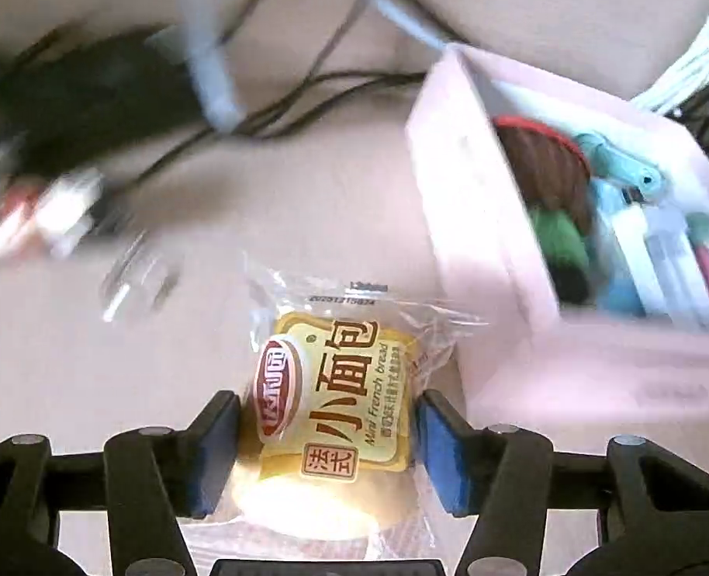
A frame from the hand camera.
Is the bread packet less than 30 cm away from where the picture was taken? True or false?
Answer: True
Find the pink box. Give the pixel, then the depth in centimeters.
Answer: (487, 248), 23.7 cm
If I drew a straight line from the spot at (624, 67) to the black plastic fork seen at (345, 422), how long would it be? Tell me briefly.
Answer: There isn't a black plastic fork in this view.
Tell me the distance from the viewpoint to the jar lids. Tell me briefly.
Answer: This photo doesn't show any jar lids.
